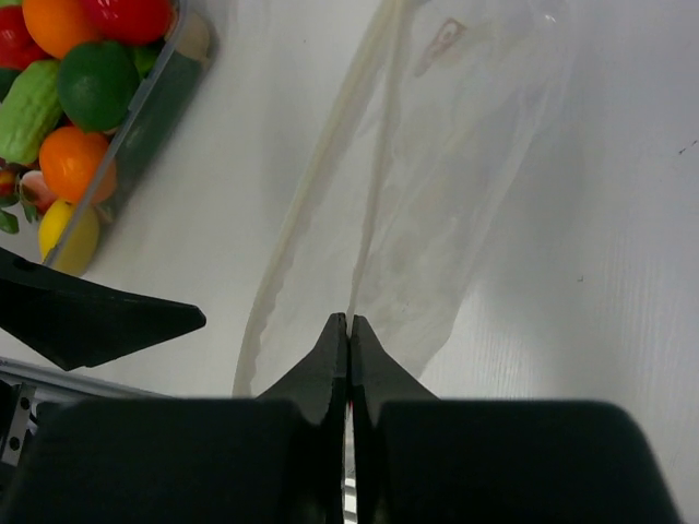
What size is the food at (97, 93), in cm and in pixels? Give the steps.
Real size ≈ 8.1 cm
Edges: (94, 131), (103, 42)
Size in the image = √((103 − 94)² + (131 − 42)²) = 89 px
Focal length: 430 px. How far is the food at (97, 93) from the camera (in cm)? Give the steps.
Depth = focal length × real size ÷ size in the image = 430 × 8.1 ÷ 89 = 39.1 cm
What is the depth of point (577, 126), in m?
0.35
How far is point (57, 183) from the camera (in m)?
0.45
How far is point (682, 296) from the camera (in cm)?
33.4
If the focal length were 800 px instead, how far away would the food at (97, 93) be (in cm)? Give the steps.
Depth = focal length × real size ÷ size in the image = 800 × 8.1 ÷ 89 = 72.8 cm
